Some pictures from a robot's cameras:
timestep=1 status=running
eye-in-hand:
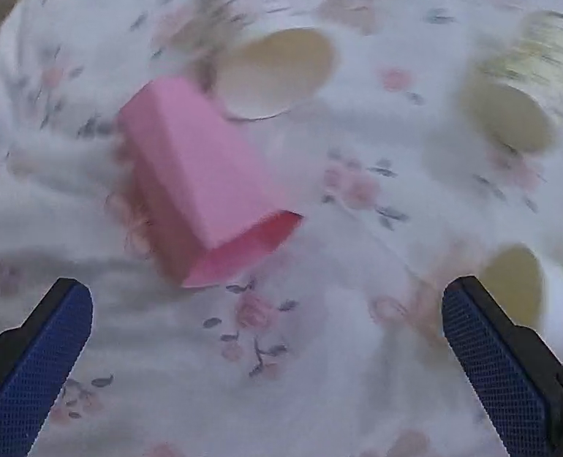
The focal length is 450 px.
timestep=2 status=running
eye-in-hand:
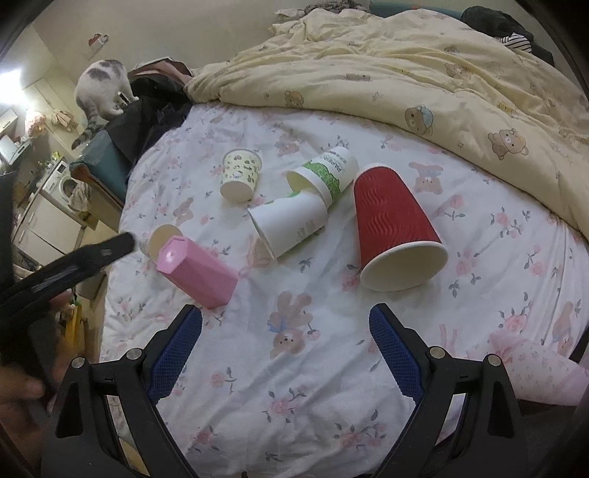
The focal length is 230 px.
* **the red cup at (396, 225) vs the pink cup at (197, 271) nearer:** The red cup.
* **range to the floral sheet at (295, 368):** 209 mm.
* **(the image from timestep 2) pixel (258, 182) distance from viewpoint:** 388 mm.
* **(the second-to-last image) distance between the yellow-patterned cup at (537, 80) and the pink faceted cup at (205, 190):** 188 mm.
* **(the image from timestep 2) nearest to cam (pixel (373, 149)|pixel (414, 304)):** Pixel (414, 304).
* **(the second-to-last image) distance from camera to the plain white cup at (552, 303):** 170 mm.
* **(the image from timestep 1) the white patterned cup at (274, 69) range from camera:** 234 mm.
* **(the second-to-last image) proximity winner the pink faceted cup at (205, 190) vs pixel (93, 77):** The pink faceted cup at (205, 190).
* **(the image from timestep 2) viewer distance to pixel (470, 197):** 221 mm.
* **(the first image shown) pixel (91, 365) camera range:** 224 mm.
